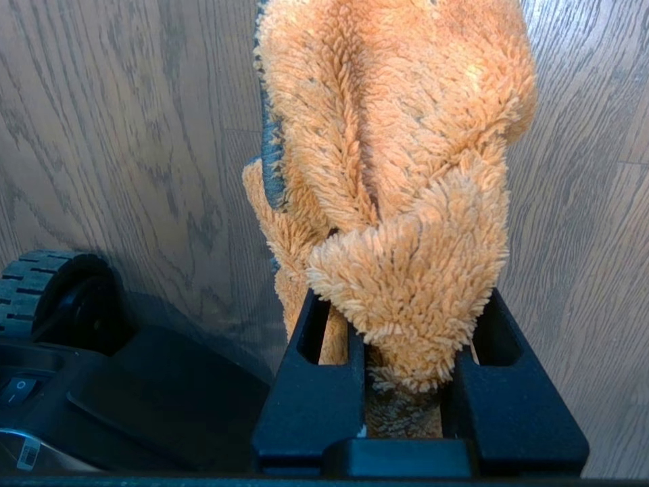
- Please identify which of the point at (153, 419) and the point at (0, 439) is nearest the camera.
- Out of the point at (153, 419) and the point at (0, 439), closest to the camera is the point at (0, 439).
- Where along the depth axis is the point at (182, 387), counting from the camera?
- The point at (182, 387) sits 0.442m from the camera.
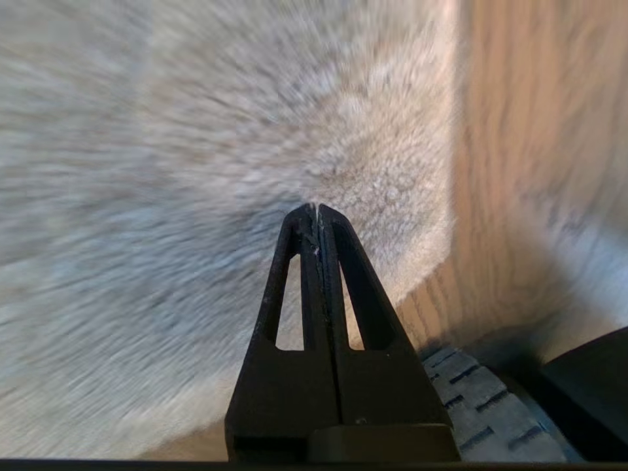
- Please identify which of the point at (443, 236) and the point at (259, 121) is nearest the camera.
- Out of the point at (443, 236) and the point at (259, 121), closest to the camera is the point at (259, 121).
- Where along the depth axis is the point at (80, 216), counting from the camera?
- The point at (80, 216) sits 0.100m from the camera.
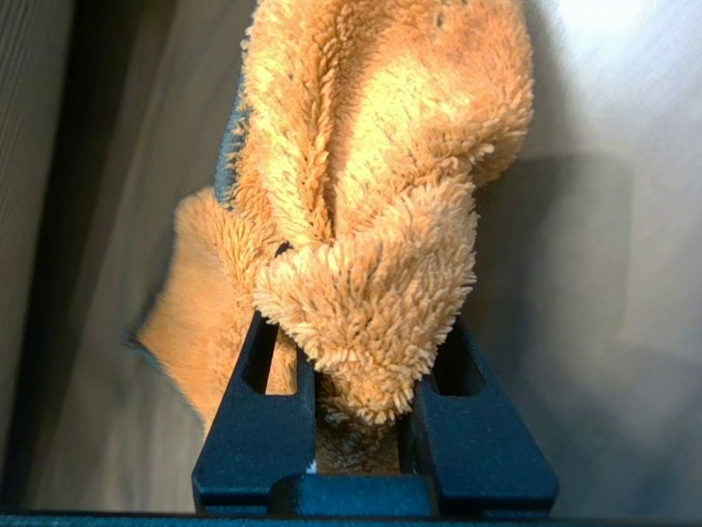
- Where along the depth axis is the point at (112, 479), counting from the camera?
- The point at (112, 479) sits 0.180m from the camera.
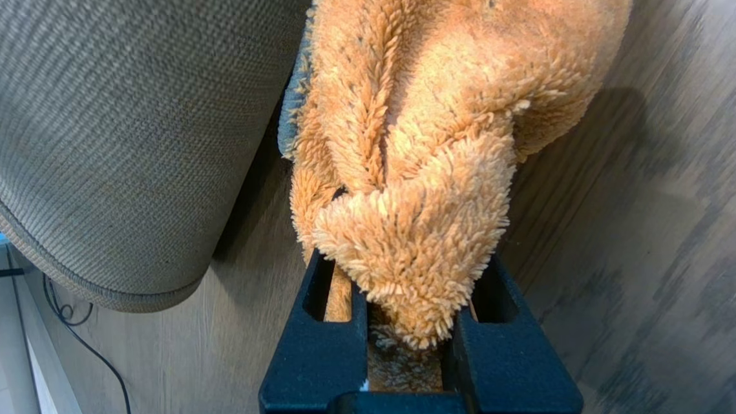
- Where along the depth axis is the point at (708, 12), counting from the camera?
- The point at (708, 12) sits 0.118m from the camera.
